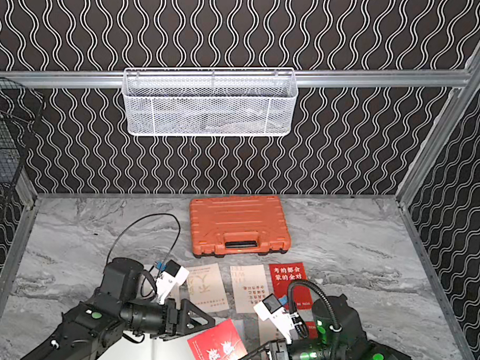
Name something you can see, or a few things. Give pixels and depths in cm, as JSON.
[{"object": "orange plastic tool case", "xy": [228, 227], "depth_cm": 110.4}]
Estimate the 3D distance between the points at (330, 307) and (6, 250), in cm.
94.1
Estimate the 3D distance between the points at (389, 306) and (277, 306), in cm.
45.8
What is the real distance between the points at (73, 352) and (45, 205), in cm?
77.2
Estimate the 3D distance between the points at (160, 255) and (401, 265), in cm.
66.3
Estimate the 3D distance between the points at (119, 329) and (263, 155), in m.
0.732
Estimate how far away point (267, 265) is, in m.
1.076
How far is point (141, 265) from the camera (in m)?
0.696
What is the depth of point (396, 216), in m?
1.188
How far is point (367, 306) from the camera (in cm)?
99.5
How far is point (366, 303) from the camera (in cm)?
100.7
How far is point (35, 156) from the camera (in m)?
1.164
